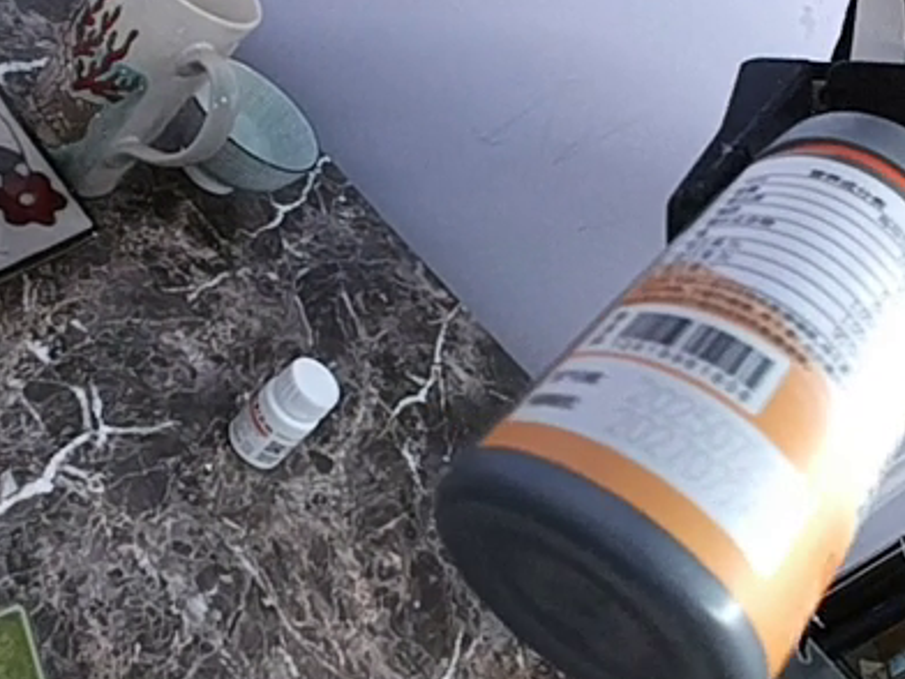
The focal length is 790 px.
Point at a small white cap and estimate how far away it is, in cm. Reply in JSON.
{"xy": [308, 391], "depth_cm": 36.5}
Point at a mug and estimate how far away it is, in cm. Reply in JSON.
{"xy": [165, 15], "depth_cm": 32.0}
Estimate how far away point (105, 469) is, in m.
0.31
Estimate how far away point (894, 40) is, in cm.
19.5
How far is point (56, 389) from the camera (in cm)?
31.0
